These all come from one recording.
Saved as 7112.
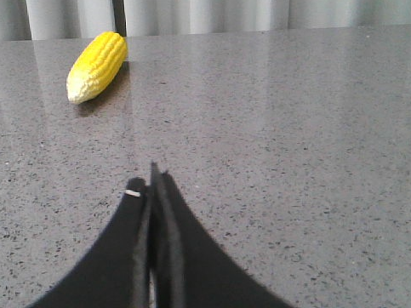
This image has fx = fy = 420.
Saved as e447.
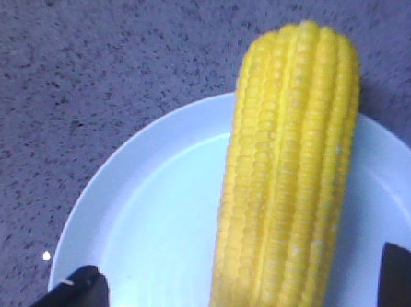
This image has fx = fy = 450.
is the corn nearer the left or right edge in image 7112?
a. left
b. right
a. left
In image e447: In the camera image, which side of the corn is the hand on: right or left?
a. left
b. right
a. left
